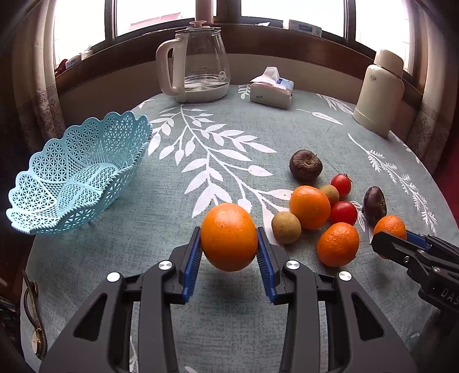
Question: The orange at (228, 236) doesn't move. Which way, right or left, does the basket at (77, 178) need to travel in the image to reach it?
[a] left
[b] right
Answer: b

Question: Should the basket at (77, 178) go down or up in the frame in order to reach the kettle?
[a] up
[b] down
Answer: a

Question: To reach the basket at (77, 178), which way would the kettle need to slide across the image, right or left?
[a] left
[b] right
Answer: a

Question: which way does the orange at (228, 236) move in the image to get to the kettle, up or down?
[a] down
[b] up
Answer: b

